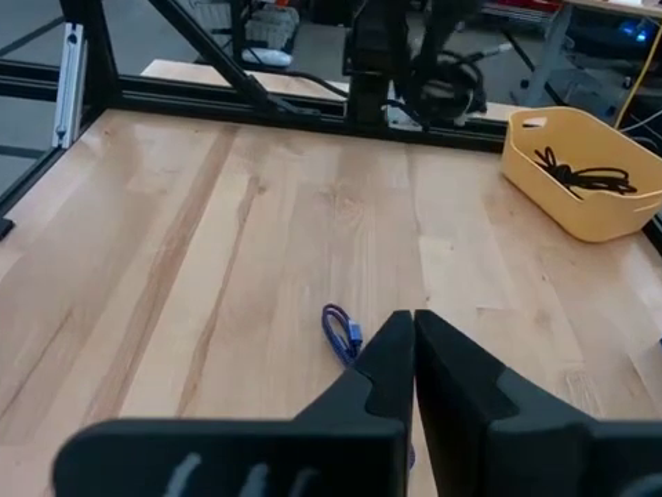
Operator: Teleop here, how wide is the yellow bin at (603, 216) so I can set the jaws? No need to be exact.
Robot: 20 cm.
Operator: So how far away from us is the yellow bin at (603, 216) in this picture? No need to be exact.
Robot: 49 cm.
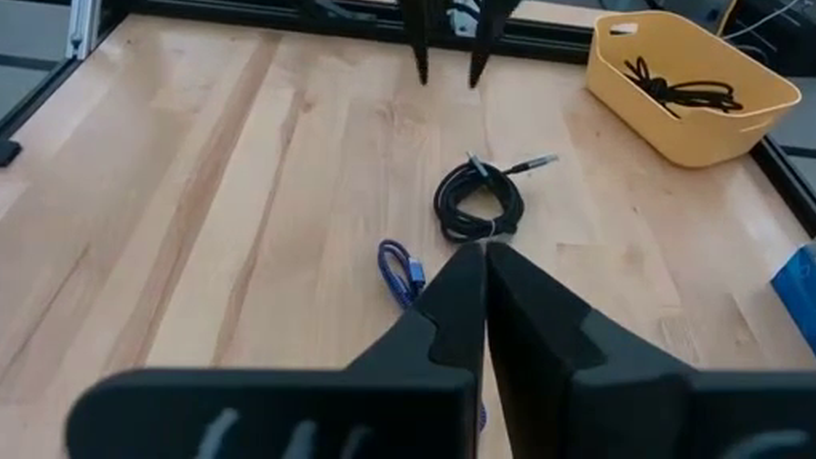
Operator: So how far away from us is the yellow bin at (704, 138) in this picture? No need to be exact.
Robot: 49 cm.
